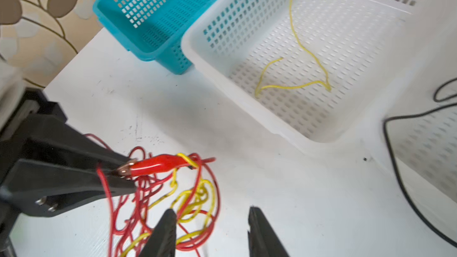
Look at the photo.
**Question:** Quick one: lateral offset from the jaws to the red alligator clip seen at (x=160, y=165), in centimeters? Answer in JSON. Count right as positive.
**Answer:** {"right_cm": -3.8}

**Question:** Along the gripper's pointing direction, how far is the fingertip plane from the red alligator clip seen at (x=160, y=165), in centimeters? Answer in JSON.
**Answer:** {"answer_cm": 6.3}

